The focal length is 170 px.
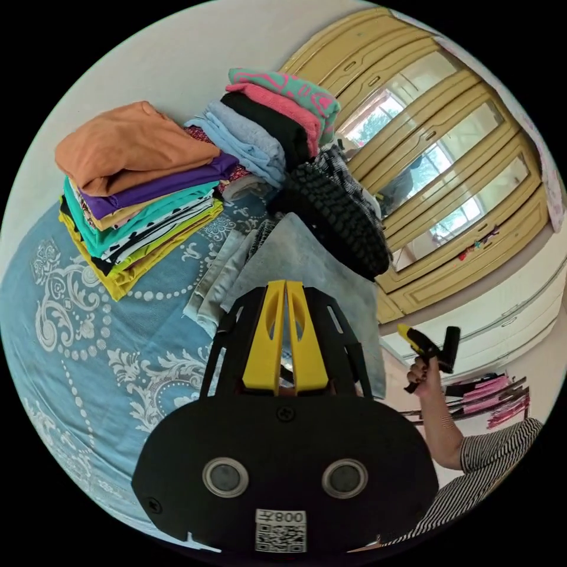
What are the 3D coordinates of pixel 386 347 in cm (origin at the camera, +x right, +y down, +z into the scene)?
(124.8, 72.3, 178.0)

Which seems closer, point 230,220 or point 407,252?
point 230,220

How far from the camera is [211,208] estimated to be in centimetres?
44.0

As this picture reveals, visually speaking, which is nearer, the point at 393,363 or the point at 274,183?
the point at 274,183

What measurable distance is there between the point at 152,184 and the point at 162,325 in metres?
0.27

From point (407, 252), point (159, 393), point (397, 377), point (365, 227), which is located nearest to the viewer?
point (159, 393)

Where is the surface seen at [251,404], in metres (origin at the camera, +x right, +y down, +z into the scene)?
(-0.012, 0.041, 0.050)

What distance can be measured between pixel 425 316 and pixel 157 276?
1.94 m

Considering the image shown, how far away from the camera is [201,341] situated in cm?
32.0

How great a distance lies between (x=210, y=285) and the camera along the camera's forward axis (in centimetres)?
34.6

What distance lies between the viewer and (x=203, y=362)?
0.30m

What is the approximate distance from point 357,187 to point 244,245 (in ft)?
1.34

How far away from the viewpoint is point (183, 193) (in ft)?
0.97

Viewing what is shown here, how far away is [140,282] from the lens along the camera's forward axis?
292mm

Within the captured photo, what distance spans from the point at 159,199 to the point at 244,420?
1.243ft

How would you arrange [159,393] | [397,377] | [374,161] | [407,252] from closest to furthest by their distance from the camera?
[159,393] → [374,161] → [407,252] → [397,377]

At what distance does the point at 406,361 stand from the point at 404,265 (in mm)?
1659

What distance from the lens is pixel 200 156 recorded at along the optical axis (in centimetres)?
25.8

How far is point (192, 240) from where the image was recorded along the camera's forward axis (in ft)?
1.33

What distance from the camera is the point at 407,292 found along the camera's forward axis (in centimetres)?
123.0

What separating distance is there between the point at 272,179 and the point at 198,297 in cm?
50.2

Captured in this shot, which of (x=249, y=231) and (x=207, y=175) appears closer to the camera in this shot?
(x=207, y=175)

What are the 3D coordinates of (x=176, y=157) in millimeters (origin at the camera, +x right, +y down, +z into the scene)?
(-204, -244, 207)
